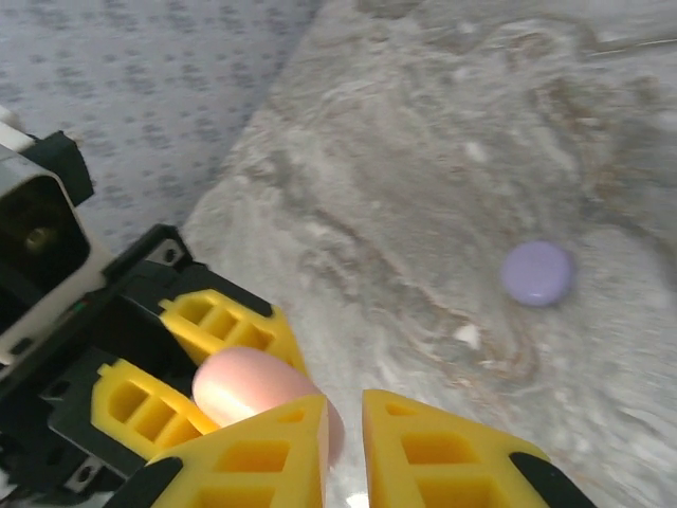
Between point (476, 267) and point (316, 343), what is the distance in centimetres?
17.6

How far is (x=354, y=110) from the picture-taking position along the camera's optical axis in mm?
539

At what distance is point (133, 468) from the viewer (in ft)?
0.37

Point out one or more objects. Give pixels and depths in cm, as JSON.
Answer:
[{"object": "lilac disc", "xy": [537, 271], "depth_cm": 29.8}, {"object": "desk", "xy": [424, 159], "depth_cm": 43.3}]

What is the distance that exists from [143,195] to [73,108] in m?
0.16

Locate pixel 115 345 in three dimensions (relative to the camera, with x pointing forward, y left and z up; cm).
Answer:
(15.0, 8.2, -3.3)

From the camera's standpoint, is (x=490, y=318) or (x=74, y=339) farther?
(x=490, y=318)

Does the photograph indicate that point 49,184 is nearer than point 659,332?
Yes

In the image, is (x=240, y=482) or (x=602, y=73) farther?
(x=602, y=73)

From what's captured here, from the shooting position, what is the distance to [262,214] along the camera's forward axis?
22.43 inches

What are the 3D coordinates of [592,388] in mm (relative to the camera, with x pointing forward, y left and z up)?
(267, -165, -88)

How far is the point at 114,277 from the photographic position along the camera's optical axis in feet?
0.53

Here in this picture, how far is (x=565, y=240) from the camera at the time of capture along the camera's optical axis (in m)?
0.32

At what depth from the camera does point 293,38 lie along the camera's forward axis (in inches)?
30.04

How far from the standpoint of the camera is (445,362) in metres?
0.33

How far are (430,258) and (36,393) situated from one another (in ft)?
1.02

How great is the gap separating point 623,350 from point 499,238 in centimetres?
12.2

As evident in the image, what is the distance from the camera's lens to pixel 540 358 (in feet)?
0.96
